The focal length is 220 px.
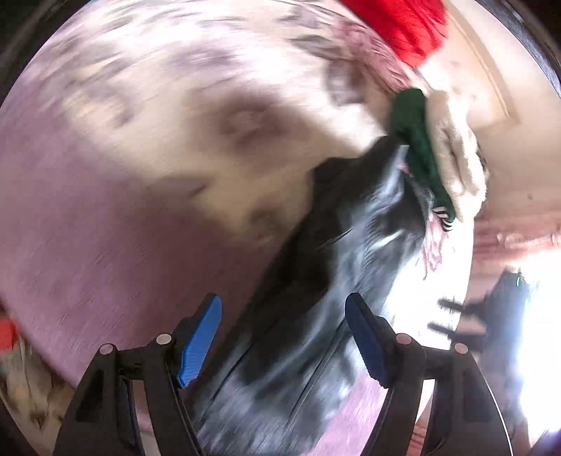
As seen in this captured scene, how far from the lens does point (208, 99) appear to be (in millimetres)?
204

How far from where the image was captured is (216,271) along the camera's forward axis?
20.5 centimetres

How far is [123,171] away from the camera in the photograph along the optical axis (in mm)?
160

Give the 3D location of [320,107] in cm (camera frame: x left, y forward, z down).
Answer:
(-6.1, 28.7, -19.9)

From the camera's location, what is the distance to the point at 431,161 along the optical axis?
1.095ft

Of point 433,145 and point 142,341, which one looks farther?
point 433,145

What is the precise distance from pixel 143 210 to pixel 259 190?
0.407ft

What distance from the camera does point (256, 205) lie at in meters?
0.230

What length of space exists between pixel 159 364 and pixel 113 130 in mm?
222

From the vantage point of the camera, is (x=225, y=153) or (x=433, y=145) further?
(x=433, y=145)

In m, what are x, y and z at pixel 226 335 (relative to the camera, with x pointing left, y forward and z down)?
(0.050, 0.180, 0.090)

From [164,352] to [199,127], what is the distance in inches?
8.43

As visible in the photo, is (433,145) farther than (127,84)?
Yes

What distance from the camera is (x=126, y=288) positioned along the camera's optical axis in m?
0.160

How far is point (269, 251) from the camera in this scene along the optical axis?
230mm

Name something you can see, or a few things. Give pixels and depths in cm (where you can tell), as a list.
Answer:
- pink patterned bedspread [105,228]: 15.1 cm
- large dark grey-black garment [315,280]

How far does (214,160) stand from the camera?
0.685 feet

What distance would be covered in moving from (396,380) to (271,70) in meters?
0.360
